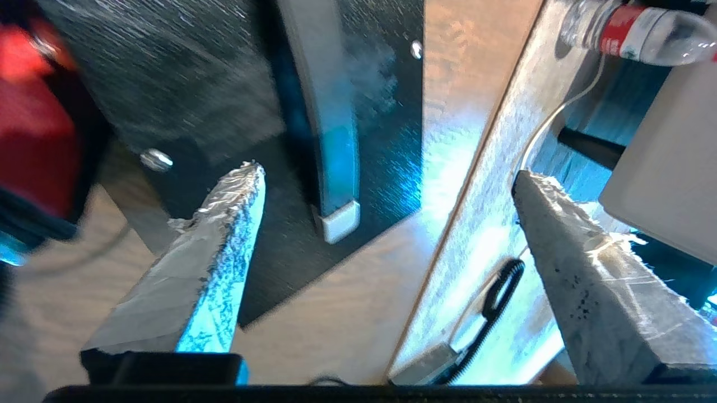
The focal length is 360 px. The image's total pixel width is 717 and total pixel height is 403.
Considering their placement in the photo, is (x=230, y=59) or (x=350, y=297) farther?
(x=350, y=297)

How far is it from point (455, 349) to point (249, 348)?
0.727 metres

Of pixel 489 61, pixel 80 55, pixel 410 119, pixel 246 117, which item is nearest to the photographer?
pixel 80 55

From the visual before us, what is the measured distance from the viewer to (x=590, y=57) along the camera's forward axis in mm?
643

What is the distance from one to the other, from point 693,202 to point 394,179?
556mm

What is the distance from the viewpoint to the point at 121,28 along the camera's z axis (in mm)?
127

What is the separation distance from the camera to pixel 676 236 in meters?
0.562

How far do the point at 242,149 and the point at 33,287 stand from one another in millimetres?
231

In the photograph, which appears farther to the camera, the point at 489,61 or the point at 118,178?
the point at 489,61

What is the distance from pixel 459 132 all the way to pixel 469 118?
26 mm

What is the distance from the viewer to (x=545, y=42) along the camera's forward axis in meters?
0.559

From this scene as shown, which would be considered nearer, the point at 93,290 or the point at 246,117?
the point at 246,117

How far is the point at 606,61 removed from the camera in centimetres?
67.5

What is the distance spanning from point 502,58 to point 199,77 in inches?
19.31

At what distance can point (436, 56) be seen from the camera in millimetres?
435

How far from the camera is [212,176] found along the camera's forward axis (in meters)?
0.174

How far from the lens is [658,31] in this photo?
46.3 centimetres

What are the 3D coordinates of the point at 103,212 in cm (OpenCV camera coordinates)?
(-19.7, 0.6, 28.1)

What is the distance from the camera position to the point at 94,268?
0.297 metres

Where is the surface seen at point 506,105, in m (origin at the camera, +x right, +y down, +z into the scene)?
(0.242, -0.161, 0.583)

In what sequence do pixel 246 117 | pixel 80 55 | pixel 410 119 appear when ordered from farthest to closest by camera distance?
pixel 410 119 → pixel 246 117 → pixel 80 55

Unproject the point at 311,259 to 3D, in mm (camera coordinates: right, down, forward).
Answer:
(-31, 38, 249)

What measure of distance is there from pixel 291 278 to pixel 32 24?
0.179m
